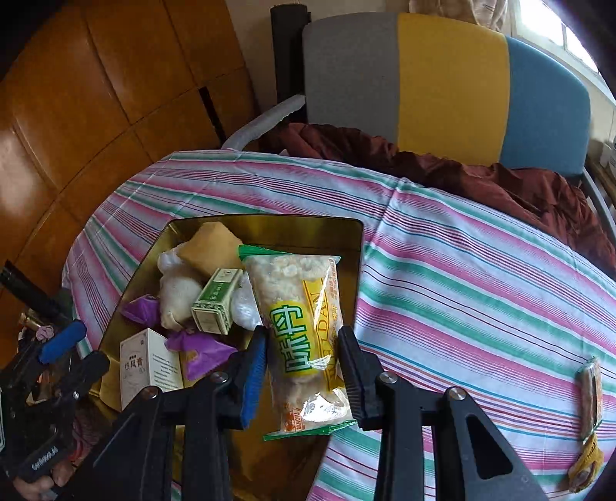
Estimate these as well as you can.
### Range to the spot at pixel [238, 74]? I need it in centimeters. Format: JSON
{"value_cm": 93.7}

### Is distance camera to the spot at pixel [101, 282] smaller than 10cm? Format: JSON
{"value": false}

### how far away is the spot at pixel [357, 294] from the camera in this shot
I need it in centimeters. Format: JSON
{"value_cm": 17.7}

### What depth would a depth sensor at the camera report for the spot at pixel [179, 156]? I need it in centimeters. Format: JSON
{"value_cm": 60.2}

